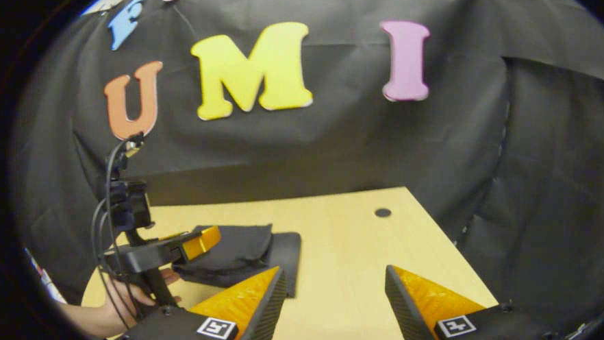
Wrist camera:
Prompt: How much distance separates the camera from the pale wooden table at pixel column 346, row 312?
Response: 31.9 cm

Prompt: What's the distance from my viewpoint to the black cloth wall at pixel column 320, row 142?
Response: 64.5 cm

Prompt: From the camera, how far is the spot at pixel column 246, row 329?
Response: 7.2 cm

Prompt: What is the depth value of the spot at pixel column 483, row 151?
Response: 62.1 cm

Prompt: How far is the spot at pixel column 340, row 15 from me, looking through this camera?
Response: 48.0 cm

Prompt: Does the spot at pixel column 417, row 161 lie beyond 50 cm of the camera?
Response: yes

